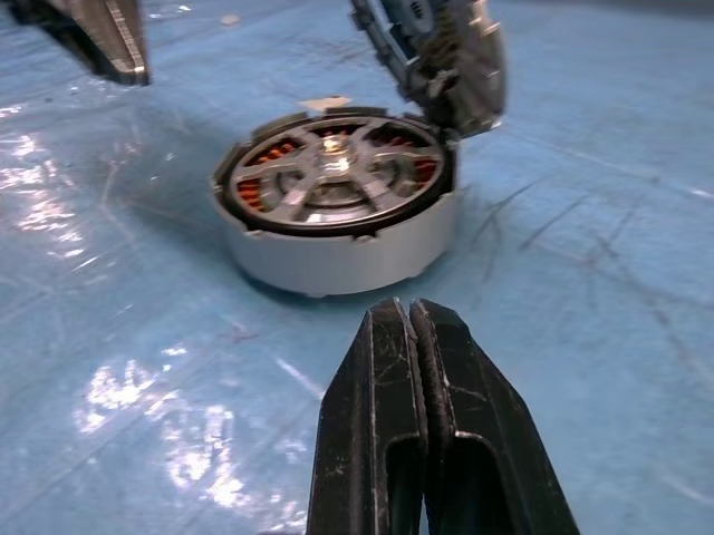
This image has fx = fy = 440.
Compute the depth of point x=261, y=284 in camera coordinates. 17.1cm
Distance, point x=176, y=272 to point x=302, y=311? 5.9cm
Compute the norm of the vector from point x=261, y=284 to point x=267, y=205. 3.4cm
How far apart, point to point, are point x=594, y=224 and point x=650, y=169? 5.6cm
What's the depth to point x=594, y=224? 18.0cm
Assess if point x=302, y=311 is at a larger distance from the camera than point x=650, y=169. True or false? false
